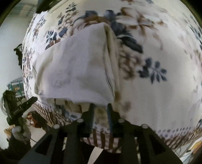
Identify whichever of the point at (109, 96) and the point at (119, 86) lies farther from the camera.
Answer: Looks like the point at (119, 86).
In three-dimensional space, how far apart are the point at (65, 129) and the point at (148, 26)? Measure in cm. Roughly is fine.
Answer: About 22 cm, straight-line.
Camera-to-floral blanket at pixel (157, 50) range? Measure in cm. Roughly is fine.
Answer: Looks like 11 cm.
